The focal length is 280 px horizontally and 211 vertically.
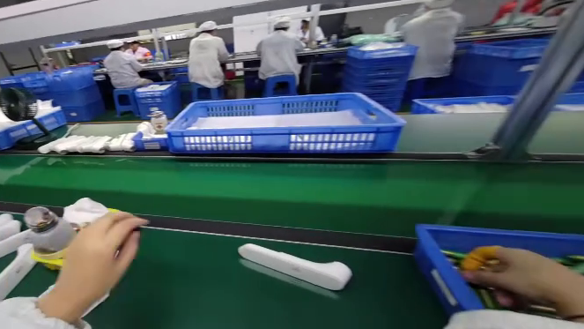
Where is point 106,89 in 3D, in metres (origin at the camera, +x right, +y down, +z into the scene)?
(-0.885, -0.505, 1.147)

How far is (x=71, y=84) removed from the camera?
3.224 ft

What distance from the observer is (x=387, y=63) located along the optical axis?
44.95 inches

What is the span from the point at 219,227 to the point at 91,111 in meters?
1.114

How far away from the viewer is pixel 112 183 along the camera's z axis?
537mm

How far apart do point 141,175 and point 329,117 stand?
0.479 m

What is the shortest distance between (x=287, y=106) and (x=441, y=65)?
2.120ft

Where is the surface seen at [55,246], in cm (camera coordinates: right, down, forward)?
(-28.2, 14.3, 27.2)

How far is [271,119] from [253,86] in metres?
0.877

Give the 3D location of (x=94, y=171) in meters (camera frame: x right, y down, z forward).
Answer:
(-0.432, 0.026, 0.526)

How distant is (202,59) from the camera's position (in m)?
1.213

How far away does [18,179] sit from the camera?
49.3cm

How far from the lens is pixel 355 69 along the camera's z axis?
1175mm

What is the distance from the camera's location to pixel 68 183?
520mm

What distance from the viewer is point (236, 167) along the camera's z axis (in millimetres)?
586

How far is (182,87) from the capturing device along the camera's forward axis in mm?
1291
